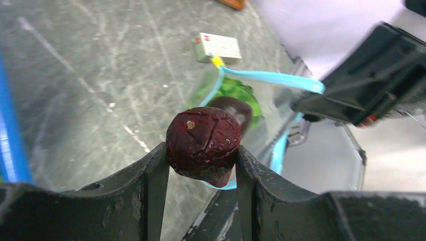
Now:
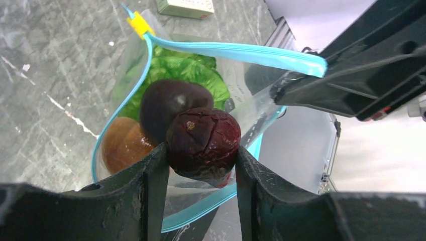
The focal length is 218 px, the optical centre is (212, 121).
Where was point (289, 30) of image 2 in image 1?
[305, 67]
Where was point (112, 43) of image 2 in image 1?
[166, 85]
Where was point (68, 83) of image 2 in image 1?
[136, 115]
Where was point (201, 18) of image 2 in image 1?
[230, 63]
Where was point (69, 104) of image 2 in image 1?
[137, 131]
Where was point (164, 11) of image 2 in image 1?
[202, 59]
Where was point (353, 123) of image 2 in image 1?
[380, 152]
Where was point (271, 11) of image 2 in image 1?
[288, 53]
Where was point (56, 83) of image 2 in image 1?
[129, 115]
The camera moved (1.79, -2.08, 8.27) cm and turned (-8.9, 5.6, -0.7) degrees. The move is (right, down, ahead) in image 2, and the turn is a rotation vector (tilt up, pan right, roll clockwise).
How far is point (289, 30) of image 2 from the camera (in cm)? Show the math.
Match in image 1: (305, 67)
Lens distortion: small
With the camera's turn undone = (305, 67) rotated by (8.9, -5.6, 0.7) degrees = (286, 33)
Shift in x = 286 − 289 = -3 px, too small to triangulate
Depth ≈ 72.1 cm
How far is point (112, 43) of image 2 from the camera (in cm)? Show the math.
Match in image 1: (166, 85)
Lens distortion: small
With the camera's turn undone = (166, 85) rotated by (8.9, -5.6, 0.7) degrees = (142, 47)
Shift in x = 142 − 112 = 30 px
Pixels from centre = 142 − 212 = -70 px
Depth = (focal length × move right − pixels from centre × move ahead) / shift = (218 × 1.79 − (-70) × 8.27) / 30 = (390.22 − (-578.9)) / 30 = 969.12 / 30 = 32.3 cm
